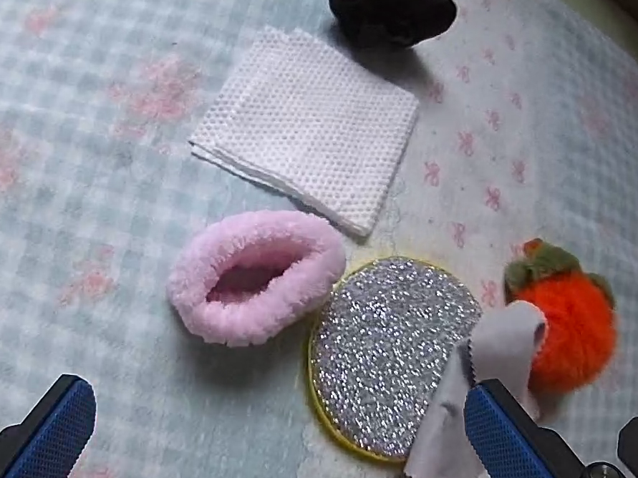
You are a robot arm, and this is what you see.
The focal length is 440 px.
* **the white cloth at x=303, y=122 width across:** 10.7 cm
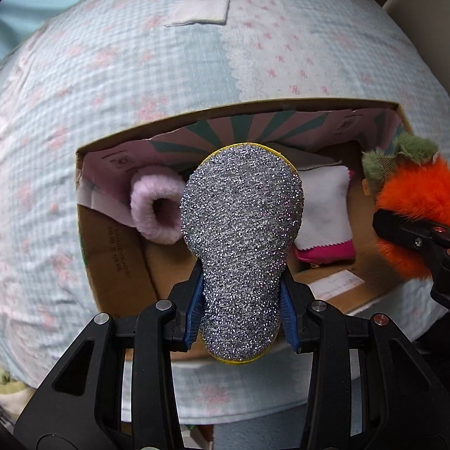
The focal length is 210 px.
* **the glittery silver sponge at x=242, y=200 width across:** 4.9 cm
